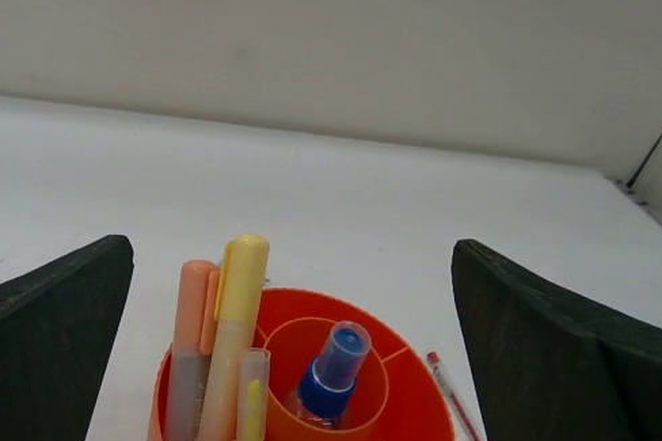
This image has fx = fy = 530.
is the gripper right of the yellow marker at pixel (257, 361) Yes
